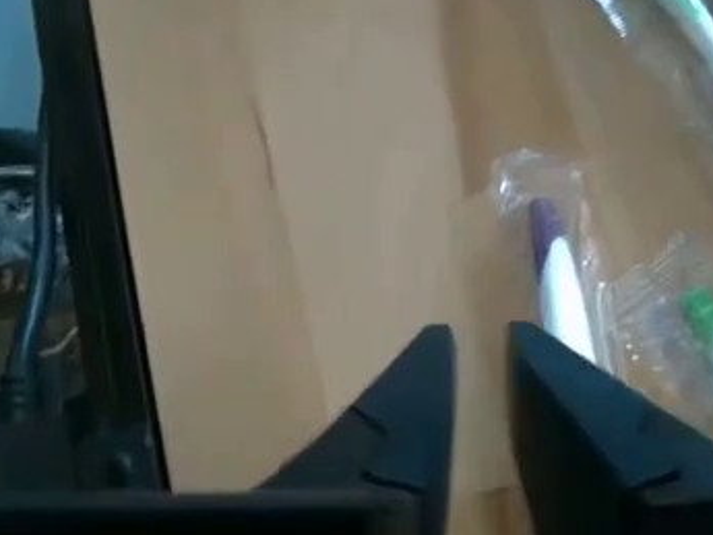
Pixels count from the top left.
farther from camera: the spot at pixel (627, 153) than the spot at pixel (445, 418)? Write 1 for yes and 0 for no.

1

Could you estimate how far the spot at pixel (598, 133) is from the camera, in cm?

That's 15.2 cm.

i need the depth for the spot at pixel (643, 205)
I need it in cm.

The depth is 14.7 cm.

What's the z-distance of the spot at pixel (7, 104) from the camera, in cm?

Roughly 133.6 cm.

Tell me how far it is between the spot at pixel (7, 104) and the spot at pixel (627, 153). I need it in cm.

Approximately 142.2 cm.

